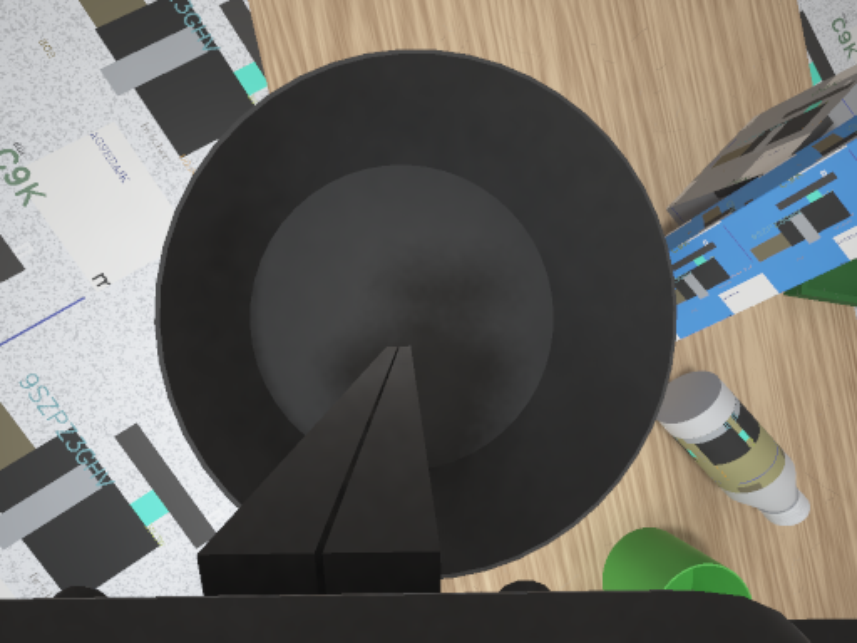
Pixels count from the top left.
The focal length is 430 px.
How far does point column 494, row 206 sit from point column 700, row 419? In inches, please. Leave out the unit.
8

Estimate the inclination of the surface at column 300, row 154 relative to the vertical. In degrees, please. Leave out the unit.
7

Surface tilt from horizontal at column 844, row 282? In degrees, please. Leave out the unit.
0

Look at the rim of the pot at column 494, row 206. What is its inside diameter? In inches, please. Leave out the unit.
9

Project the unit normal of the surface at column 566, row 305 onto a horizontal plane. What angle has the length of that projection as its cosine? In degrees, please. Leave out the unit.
13

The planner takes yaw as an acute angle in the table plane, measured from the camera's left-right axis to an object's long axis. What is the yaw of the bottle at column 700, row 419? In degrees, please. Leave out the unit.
45

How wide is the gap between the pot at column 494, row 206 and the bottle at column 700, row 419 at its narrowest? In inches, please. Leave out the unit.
3

